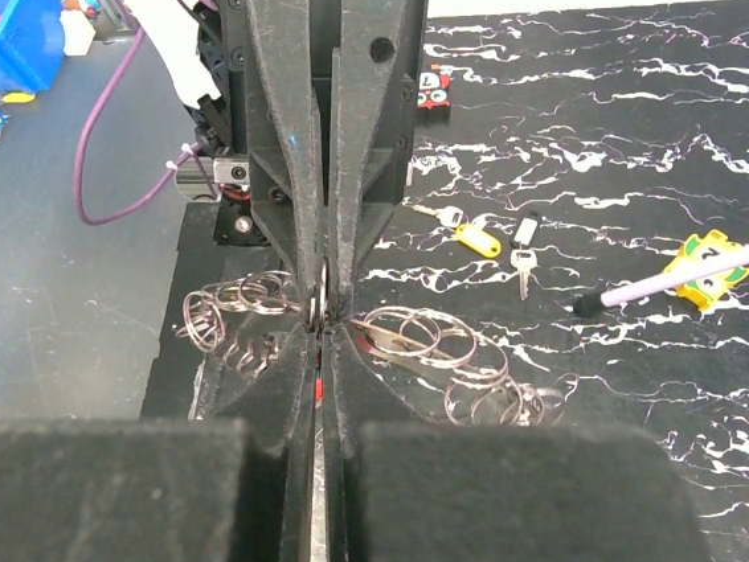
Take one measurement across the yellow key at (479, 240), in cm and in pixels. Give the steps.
Actual size ~ 4.8 cm
Endpoints: (459, 228), (500, 253)
Apparent size = sqrt((500 - 459)**2 + (253 - 228)**2) = 48 px
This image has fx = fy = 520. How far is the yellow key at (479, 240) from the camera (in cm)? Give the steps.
Depth = focal length * actual size / apparent size = 520 * 4.8 / 48 = 52.0 cm
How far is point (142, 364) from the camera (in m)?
0.536
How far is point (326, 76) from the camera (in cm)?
16.4
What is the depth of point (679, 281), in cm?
40.7
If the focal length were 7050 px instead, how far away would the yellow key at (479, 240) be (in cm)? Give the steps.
Depth = focal length * actual size / apparent size = 7050 * 4.8 / 48 = 705.0 cm
